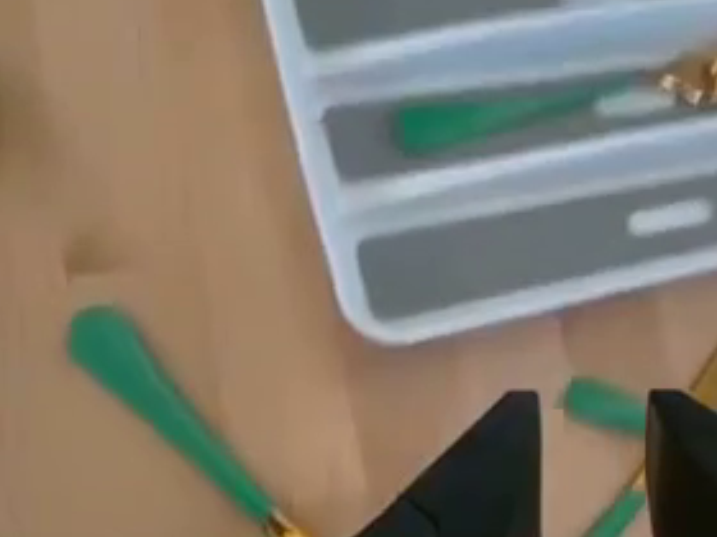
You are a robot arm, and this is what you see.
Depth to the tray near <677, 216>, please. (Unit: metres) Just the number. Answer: 0.362
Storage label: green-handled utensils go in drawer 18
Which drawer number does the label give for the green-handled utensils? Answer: The label says they go in drawer 18.
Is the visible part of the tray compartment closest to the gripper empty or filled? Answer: The visible part of that compartment is empty.
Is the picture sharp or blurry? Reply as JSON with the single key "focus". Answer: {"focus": "blurry"}
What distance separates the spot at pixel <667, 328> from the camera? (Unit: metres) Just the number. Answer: 0.353
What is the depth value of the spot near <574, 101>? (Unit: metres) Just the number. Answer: 0.371
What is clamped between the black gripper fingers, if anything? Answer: Nothing appears to be clamped
